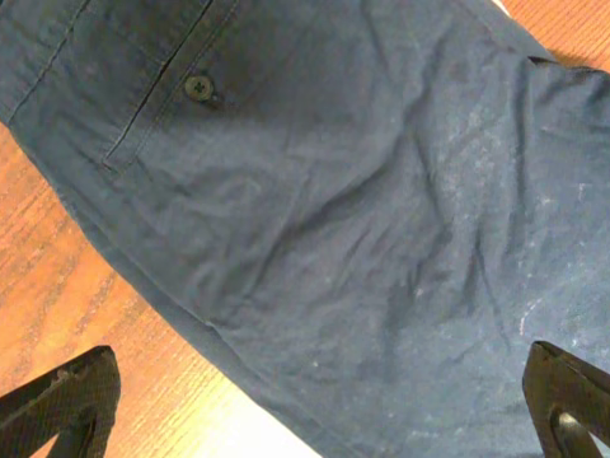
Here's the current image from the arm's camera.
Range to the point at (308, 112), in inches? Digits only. 9.5
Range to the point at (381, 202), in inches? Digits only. 9.7
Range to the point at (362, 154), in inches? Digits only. 9.6
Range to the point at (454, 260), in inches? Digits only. 9.8
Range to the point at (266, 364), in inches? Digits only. 9.9
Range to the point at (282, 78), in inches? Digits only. 9.4
